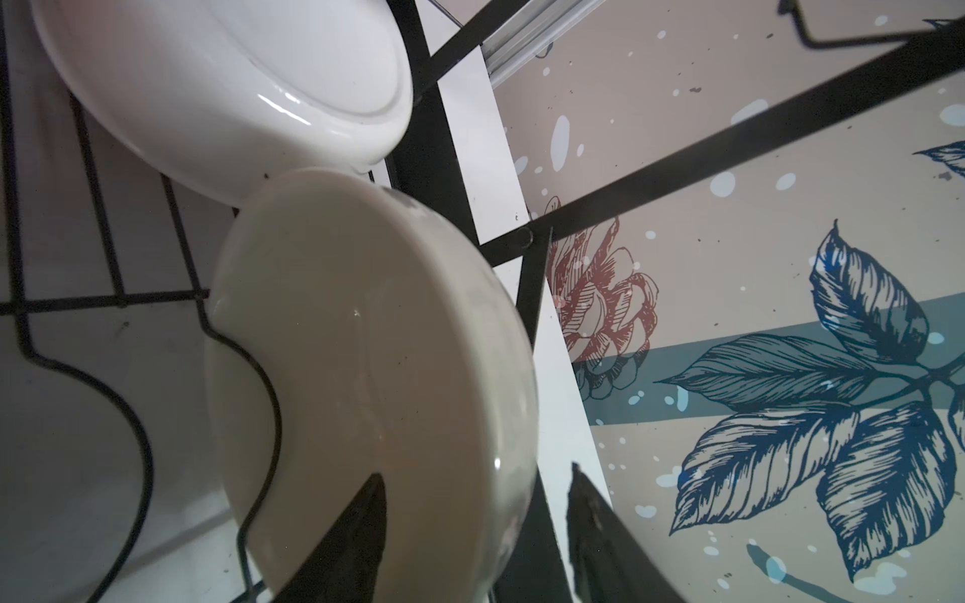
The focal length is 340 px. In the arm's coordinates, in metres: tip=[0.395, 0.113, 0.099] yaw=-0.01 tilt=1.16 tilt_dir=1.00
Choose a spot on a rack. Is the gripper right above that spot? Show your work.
Rack: pixel (836, 97)
Going straight down, the gripper lands at: (310, 480)
Gap right in the image ≈ 0.056 m
Gap up in the image ≈ 0.112 m
Image right, in the arm's axes = (cos(yaw), sin(yaw)) = (cos(-0.01), sin(-0.01)) = (1.000, -0.010)
Image up, in the arm's axes = (-sin(yaw), cos(yaw)) = (0.010, 1.000)
Move = gap right × image right + gap up × image up = 0.056 × (1.000, -0.010) + 0.112 × (0.010, 1.000) = (0.057, 0.111) m
Goal = tip + move = (0.395, 0.113) + (0.057, 0.111) = (0.452, 0.224) m
Length of the move = √(0.057² + 0.111²) = 0.125 m
Lined up (within 0.02 m)? 0.125 ≥ 0.02, so no
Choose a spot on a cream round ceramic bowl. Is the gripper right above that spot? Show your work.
Cream round ceramic bowl: pixel (239, 91)
Going straight down, the gripper lands at: (310, 480)
Gap right in the image ≈ -0.075 m
Gap up in the image ≈ 0.090 m
Image right, in the arm's axes = (cos(yaw), sin(yaw)) = (cos(-0.01), sin(-0.01)) = (1.000, -0.010)
Image up, in the arm's axes = (-sin(yaw), cos(yaw)) = (0.010, 1.000)
Move = gap right × image right + gap up × image up = -0.075 × (1.000, -0.010) + 0.090 × (0.010, 1.000) = (-0.074, 0.091) m
Goal = tip + move = (0.395, 0.113) + (-0.074, 0.091) = (0.321, 0.204) m
Length of the move = √((-0.074)² + 0.091²) = 0.117 m
Lined up (within 0.02 m)? 0.117 ≥ 0.02, so no
